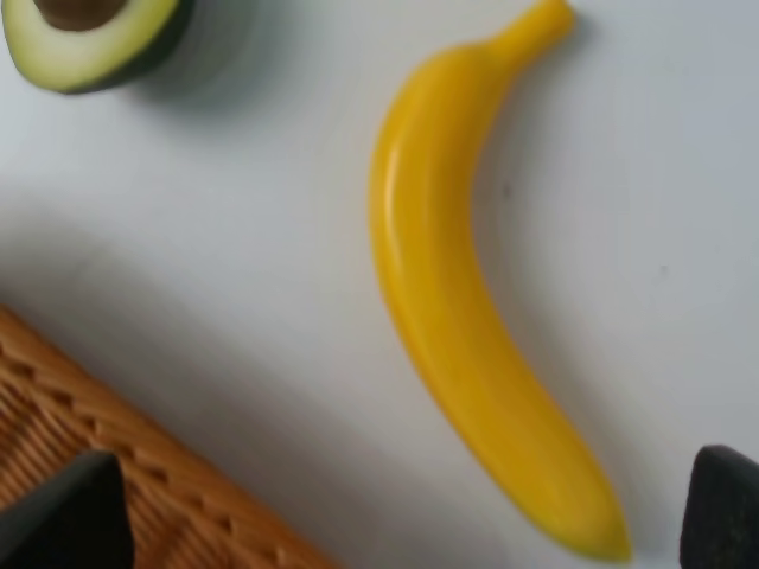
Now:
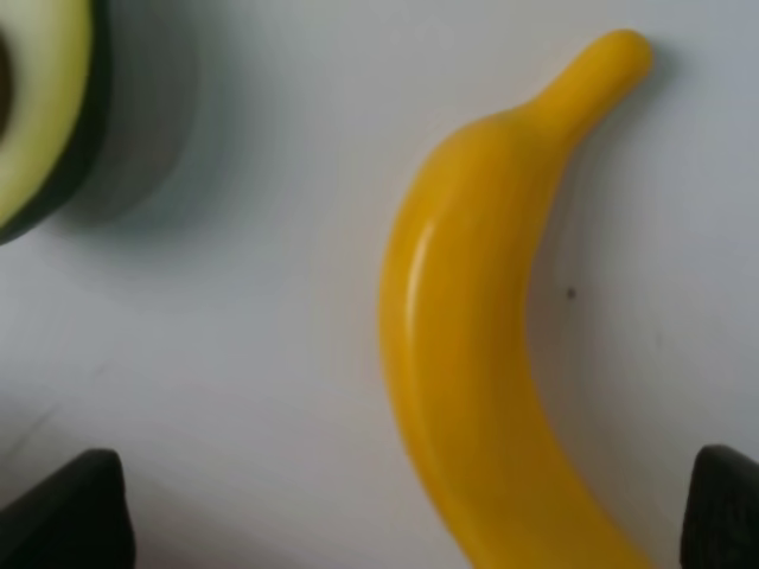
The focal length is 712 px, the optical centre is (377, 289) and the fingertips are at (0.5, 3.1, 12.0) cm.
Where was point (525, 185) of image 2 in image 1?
[477, 89]
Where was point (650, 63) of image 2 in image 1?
[573, 24]
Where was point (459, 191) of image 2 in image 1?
[431, 86]
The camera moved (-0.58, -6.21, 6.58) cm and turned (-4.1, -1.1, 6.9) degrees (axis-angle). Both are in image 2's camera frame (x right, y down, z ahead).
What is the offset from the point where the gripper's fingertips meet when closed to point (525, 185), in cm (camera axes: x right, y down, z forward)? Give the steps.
Same point in image 1: (477, 89)
Lens distortion: small
With the camera's turn undone = (477, 89) rotated by (4.1, 1.1, -6.9) degrees = (465, 21)
Parallax in y = 21 - 185 = -164 px
Pixels from centre = 21 - 289 = -268 px
Depth = (focal length · move down - pixels from centre · move ahead) / parallax = (712 · (-6.21) - (-268) · 6.58) / (-164) = (-4421.52 - (-1763.44)) / (-164) = -2658.08 / (-164) = 16.2 cm
Right of the camera = (x - centre x) · depth / focal length = (525 - 377) · 16.2 / 712 = 3.4 cm
Down from the camera = (y - centre y) · depth / focal length = (185 - 289) · 16.2 / 712 = -2.4 cm
From the fingertips = (right, down, depth) - fingertips = (3.4, -2.4, 16.2) - (0.5, 3.1, 12.0) = (2.9, -5.5, 4.2) cm
Between the fingers? no
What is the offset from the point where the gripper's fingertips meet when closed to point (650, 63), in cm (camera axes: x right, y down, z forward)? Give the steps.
Same point in image 1: (573, 24)
Lens distortion: small
With the camera's turn undone = (573, 24) rotated by (4.1, 1.1, -6.9) degrees = (556, -61)
Parallax in y = -61 - 63 = -124 px
Pixels from centre = -61 - 289 = -350 px
Depth = (focal length · move down - pixels from centre · move ahead) / parallax = (712 · (-6.21) - (-350) · 6.58) / (-124) = (-4421.52 - (-2303)) / (-124) = -2118.52 / (-124) = 17.1 cm
Right of the camera = (x - centre x) · depth / focal length = (650 - 377) · 17.1 / 712 = 6.6 cm
Down from the camera = (y - centre y) · depth / focal length = (63 - 289) · 17.1 / 712 = -5.4 cm
From the fingertips = (right, down, depth) - fingertips = (6.6, -5.4, 17.1) - (0.5, 3.1, 12.0) = (6.1, -8.5, 5.1) cm
Between the fingers? no
